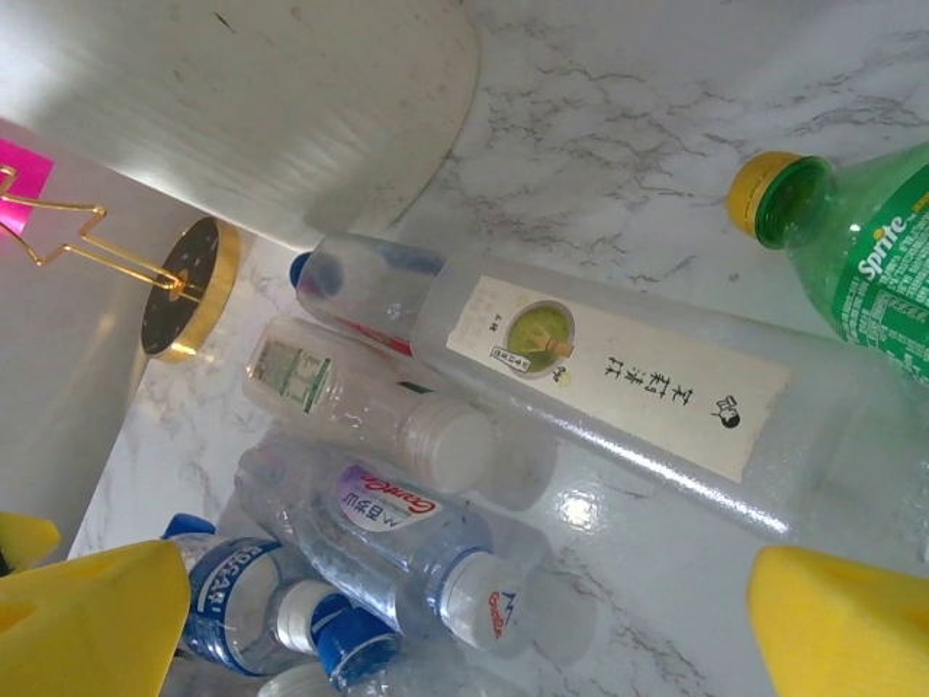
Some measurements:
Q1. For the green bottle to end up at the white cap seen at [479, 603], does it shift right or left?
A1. Left

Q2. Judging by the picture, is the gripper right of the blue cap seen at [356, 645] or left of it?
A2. Right

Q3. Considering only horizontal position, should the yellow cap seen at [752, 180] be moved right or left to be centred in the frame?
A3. Left

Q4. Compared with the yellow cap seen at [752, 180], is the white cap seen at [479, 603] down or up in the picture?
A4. Down

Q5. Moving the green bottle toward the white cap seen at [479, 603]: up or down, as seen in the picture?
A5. Down

